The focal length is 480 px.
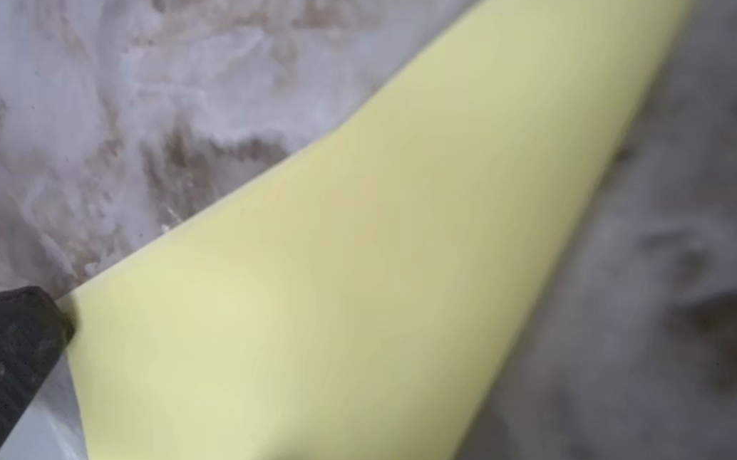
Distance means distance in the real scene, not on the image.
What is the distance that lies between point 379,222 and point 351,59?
0.065ft

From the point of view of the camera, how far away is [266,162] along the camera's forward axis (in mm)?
72

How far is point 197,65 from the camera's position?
74 mm

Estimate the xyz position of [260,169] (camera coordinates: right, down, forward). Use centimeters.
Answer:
(-1.7, -0.9, 7.3)

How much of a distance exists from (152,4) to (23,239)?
7.5 centimetres

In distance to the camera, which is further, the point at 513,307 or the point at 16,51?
the point at 16,51

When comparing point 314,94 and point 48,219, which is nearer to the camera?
point 314,94

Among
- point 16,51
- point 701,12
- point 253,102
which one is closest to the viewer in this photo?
point 701,12

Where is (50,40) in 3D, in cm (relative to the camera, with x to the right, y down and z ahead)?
(-6.4, -3.7, 8.7)

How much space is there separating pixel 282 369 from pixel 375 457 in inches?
0.76

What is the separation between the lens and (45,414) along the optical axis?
0.418ft

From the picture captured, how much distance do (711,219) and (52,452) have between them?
16.6 centimetres

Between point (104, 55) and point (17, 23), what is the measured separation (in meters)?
0.030

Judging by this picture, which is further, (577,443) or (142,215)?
(142,215)

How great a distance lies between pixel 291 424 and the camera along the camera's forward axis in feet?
0.265

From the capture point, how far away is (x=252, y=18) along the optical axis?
0.223 feet

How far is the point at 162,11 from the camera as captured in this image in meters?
0.074

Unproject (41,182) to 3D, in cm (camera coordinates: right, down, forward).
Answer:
(-7.7, -1.1, 10.0)

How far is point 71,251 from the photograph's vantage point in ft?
0.331

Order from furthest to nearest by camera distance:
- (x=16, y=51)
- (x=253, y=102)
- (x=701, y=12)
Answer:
1. (x=16, y=51)
2. (x=253, y=102)
3. (x=701, y=12)

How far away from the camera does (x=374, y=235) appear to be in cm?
6.7

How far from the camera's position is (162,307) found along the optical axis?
90 mm
